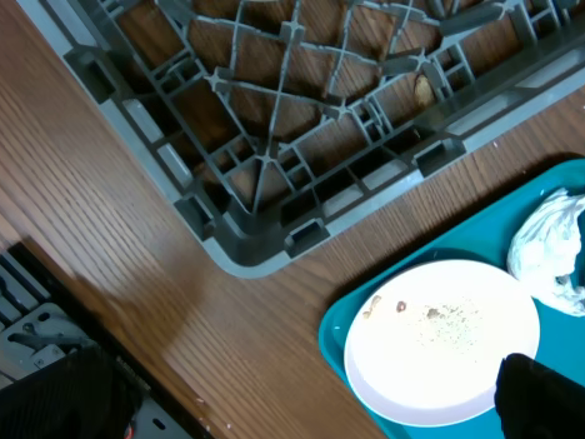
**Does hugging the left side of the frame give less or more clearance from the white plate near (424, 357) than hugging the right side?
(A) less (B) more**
(B)

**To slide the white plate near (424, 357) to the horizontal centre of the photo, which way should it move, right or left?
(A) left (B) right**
(A)

